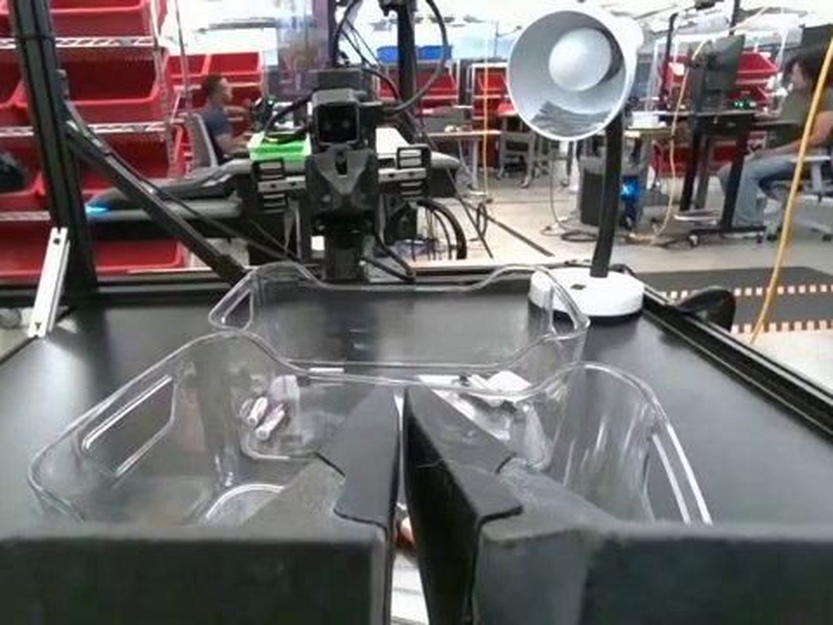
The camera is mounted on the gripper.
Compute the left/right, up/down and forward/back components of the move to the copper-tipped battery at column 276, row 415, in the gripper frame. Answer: 55 mm left, 136 mm down, 226 mm forward
